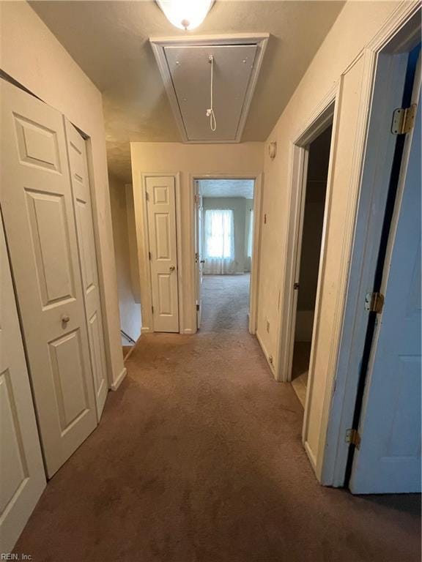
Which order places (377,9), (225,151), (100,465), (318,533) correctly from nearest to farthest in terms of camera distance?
(377,9) < (318,533) < (100,465) < (225,151)

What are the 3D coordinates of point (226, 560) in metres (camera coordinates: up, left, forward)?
(-1.18, -0.07, 0.97)

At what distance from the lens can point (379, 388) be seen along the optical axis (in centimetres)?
109

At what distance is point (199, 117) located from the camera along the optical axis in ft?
6.63

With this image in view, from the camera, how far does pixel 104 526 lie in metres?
1.08

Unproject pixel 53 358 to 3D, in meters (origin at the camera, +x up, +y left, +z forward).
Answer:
(-0.43, 0.87, 1.28)

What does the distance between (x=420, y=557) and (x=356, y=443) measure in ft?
1.41

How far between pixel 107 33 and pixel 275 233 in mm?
1757

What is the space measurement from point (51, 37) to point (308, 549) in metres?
2.78

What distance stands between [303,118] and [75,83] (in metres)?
1.46

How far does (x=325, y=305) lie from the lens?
123 cm

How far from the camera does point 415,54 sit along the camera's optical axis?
859 millimetres

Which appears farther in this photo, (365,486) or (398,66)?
(365,486)

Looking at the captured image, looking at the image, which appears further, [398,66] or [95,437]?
[95,437]

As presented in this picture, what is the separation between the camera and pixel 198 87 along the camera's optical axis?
1609 mm

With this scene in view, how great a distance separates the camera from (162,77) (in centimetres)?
151

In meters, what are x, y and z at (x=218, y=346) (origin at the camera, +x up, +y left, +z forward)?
(-0.79, -0.09, 2.77)

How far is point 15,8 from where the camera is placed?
100 cm

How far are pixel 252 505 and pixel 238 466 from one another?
207 mm

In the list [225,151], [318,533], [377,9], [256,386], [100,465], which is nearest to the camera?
[377,9]

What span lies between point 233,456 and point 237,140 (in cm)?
285

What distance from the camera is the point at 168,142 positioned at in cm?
262

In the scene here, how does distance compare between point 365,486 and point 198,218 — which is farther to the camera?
point 198,218
